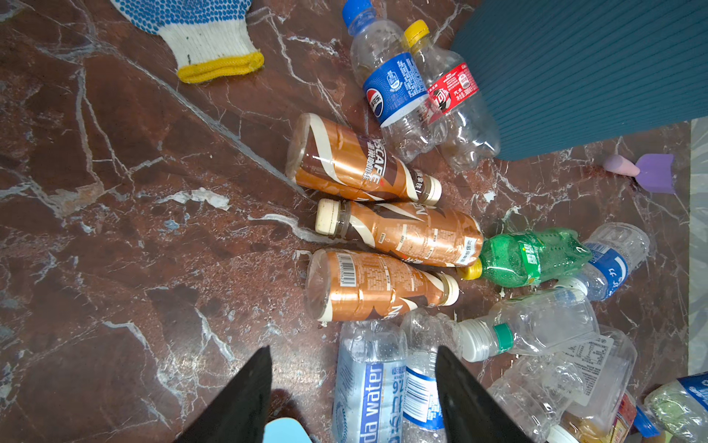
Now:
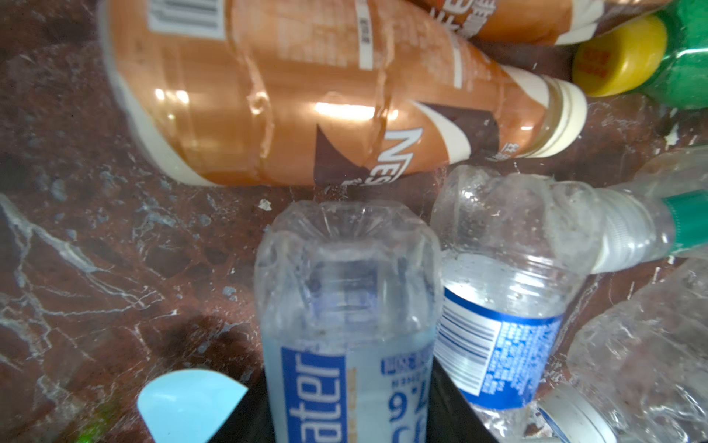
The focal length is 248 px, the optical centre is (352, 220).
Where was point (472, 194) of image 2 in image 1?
[417, 323]
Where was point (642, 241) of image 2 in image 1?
[487, 346]
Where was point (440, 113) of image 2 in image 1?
[407, 299]
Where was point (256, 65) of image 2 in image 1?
[362, 291]
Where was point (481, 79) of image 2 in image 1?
[420, 286]
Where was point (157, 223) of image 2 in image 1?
[273, 331]
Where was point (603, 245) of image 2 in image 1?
[472, 347]
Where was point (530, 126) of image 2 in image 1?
[438, 297]
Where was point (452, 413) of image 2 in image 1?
on the gripper
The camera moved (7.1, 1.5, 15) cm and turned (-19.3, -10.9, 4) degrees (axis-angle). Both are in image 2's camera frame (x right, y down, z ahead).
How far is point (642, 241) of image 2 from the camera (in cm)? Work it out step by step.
Match in image 1: (487, 346)
Lens distortion: small, but non-square pixels can throw off triangulation
Depth by eye ≈ 11.5 cm
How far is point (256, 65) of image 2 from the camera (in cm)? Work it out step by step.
Match in image 1: (362, 291)
Lens distortion: small, but non-square pixels can throw off triangulation
Depth by eye ≈ 5.6 cm
